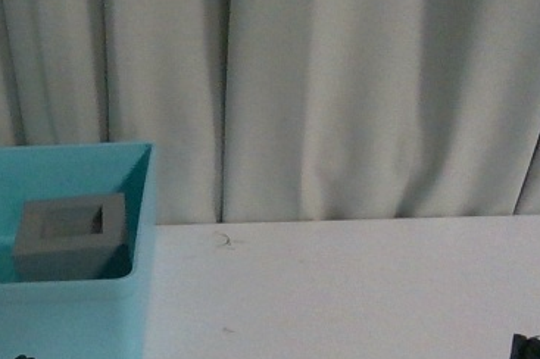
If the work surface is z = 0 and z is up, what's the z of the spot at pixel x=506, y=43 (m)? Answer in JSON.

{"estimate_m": 0.191}

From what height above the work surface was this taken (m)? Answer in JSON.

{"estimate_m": 0.328}

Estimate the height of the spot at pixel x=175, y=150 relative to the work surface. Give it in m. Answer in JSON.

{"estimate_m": 0.088}

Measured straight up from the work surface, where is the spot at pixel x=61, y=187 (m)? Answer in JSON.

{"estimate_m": 0.060}

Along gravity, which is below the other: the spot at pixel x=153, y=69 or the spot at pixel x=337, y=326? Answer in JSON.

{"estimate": "spot at pixel x=337, y=326"}

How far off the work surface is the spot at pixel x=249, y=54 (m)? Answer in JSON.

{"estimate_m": 0.186}

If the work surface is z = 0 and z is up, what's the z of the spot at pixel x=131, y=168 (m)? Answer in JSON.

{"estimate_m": 0.077}

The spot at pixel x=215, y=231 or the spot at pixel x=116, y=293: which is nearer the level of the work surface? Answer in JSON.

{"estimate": "spot at pixel x=215, y=231"}

